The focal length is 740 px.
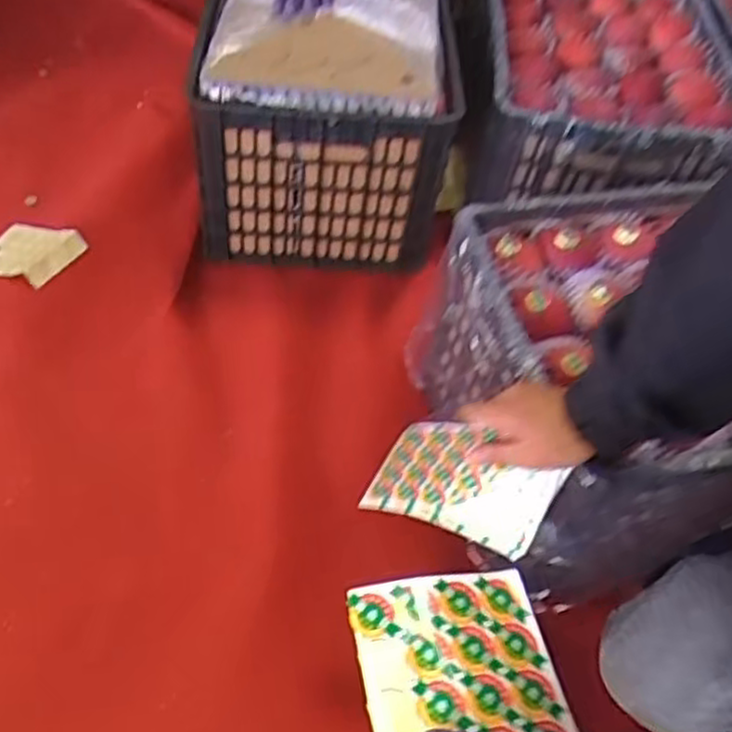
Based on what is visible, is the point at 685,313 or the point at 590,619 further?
the point at 590,619

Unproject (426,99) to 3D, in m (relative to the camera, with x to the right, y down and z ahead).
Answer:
(0.082, -0.370, 1.032)

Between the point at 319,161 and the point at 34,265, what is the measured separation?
45.8cm

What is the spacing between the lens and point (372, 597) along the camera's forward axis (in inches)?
17.80

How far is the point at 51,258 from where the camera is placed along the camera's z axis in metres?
1.104

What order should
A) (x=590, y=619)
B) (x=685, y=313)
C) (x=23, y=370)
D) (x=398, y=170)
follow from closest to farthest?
(x=685, y=313), (x=590, y=619), (x=23, y=370), (x=398, y=170)

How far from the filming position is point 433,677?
1.404ft

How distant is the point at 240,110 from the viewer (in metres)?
1.002

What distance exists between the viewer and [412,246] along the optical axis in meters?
1.253

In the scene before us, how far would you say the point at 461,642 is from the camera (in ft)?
1.451

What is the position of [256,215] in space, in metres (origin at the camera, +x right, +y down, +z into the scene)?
(-0.174, -0.237, 1.155)

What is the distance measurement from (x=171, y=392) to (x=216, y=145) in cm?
35.7

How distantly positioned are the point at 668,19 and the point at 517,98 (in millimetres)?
464

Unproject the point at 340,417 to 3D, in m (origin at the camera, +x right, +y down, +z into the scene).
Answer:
(-0.038, 0.071, 1.054)

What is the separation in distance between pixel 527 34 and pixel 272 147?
1.651ft

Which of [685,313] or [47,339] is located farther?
[47,339]

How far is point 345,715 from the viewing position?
798 mm

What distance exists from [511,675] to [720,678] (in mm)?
234

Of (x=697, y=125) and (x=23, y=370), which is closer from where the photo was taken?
(x=23, y=370)

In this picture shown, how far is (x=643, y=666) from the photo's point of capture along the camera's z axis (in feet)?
2.030

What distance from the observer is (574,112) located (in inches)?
43.05

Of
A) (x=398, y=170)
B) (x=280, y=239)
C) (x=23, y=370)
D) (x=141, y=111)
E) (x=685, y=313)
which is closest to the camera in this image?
(x=685, y=313)

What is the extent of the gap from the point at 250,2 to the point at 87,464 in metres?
0.741
